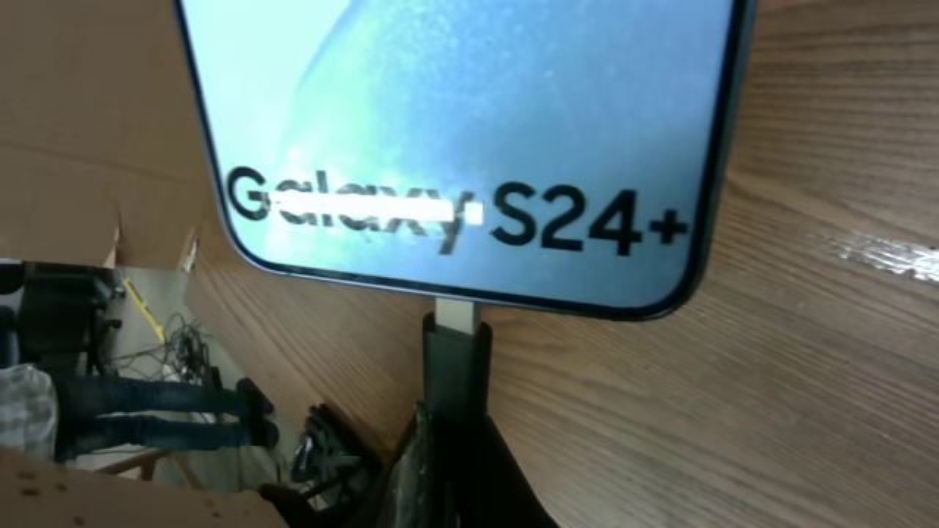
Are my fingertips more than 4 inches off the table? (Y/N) Y.
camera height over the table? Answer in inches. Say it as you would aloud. Fourteen inches.
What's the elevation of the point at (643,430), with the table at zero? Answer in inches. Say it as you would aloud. Zero inches.
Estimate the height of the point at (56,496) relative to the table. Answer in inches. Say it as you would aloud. Eleven inches.
